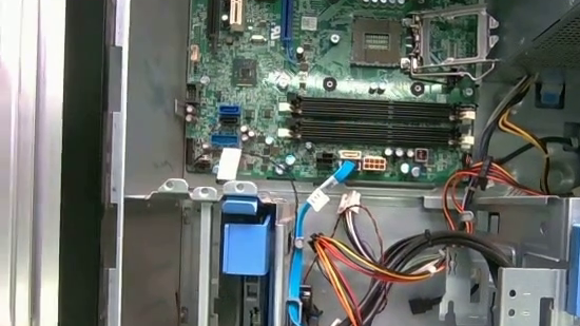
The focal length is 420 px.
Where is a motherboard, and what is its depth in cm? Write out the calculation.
Position in the image: (308, 40)
Opposite edges: (188, 58), (467, 69)
Size in pixels = √((467 - 188)² + (69 - 58)²) = 279 px
Actual size ≈ 23.1 cm
Distance = focal length · actual size / size in pixels = 420 · 23.1 / 279 = 34.8 cm
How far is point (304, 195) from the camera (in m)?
0.362
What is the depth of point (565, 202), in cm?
21.6
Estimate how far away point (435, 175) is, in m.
0.357
